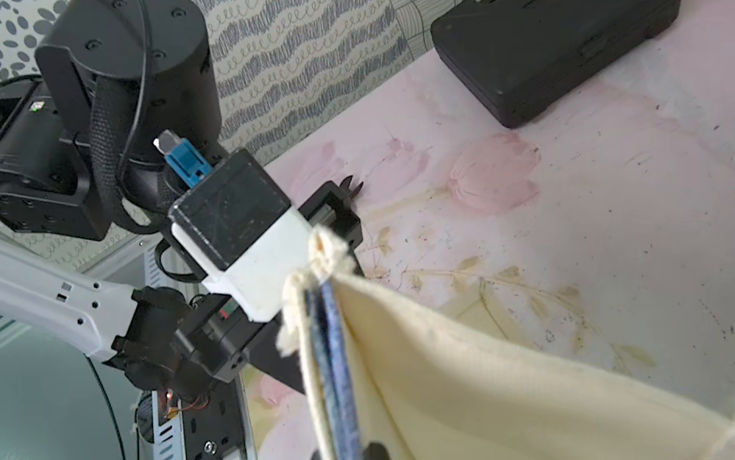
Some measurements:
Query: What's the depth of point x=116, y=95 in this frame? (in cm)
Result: Roughly 20.9 centimeters
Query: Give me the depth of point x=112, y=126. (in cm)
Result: Roughly 22.2 centimeters
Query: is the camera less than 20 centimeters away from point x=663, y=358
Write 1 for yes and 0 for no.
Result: 0
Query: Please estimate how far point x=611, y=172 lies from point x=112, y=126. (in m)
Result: Roughly 0.478 meters
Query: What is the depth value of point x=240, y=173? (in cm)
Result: Roughly 24.1 centimeters
